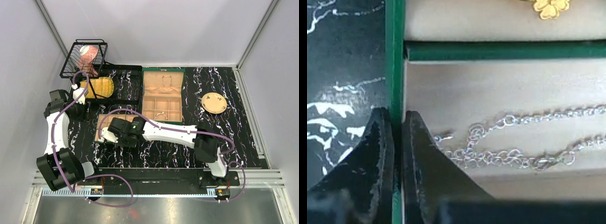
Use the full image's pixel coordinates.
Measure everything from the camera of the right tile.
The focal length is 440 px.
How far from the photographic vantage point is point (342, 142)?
0.263 m

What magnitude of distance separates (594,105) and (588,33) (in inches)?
1.69

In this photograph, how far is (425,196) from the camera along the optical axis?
0.079 m

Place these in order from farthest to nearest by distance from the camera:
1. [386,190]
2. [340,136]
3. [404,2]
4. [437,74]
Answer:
[340,136] → [437,74] → [404,2] → [386,190]

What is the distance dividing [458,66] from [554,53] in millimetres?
31

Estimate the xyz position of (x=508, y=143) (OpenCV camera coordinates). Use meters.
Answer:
(0.018, 0.011, 0.166)

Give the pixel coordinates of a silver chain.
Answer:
(600, 123)

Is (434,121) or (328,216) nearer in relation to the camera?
(328,216)

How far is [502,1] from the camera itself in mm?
121

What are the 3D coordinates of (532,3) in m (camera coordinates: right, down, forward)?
(0.021, -0.030, 0.122)

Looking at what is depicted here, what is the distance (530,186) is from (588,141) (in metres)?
0.027

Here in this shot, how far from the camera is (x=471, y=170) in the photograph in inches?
6.64

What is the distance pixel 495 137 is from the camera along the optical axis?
0.163 meters

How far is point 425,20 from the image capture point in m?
0.117

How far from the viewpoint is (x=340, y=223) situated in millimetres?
38

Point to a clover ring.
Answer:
(550, 0)

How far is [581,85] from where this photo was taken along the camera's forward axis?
0.519ft

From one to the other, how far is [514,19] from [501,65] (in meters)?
0.027
